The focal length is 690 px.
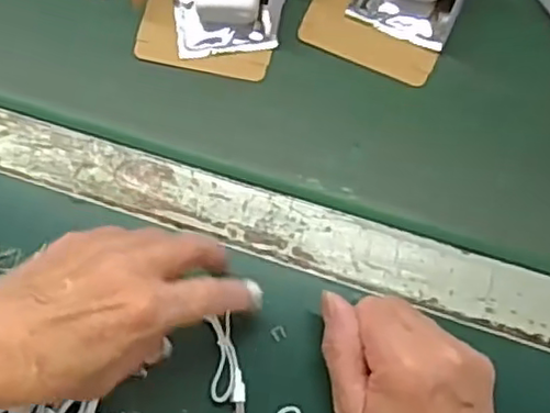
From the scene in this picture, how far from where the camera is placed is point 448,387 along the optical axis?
350 mm

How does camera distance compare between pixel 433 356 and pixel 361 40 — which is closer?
pixel 433 356

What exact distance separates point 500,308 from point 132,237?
0.723 ft

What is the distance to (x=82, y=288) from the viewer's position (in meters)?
0.31

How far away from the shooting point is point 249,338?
42.9 cm

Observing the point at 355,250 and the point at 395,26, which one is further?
the point at 395,26

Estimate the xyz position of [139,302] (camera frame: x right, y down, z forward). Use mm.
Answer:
(-63, 44, 320)

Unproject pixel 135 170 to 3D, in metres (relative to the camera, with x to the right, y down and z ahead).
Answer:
(-0.091, -0.023, 0.442)

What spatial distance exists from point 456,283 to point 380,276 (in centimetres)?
4.4

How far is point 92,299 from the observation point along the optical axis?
1.023 ft

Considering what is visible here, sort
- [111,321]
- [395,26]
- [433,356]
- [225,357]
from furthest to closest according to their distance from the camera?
[395,26], [225,357], [433,356], [111,321]

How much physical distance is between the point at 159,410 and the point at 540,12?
36.2cm

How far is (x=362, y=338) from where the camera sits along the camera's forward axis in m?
0.37

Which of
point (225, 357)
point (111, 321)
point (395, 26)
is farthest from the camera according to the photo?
point (395, 26)

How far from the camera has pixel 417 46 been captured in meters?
0.48

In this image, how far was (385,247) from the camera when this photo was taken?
1.419ft

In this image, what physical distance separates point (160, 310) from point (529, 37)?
1.087ft

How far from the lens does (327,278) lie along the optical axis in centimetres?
42.7

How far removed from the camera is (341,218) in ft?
1.43

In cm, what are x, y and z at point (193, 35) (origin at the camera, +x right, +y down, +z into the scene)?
(-5.7, -11.9, 47.0)

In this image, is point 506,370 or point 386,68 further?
point 386,68

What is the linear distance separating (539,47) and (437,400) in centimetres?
27.0

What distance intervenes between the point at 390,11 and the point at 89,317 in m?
0.30
